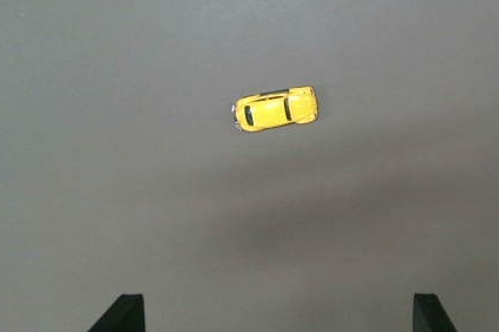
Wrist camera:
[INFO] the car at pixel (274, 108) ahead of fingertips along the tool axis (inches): 17
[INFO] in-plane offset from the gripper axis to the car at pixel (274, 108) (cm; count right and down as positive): (-3, -5)
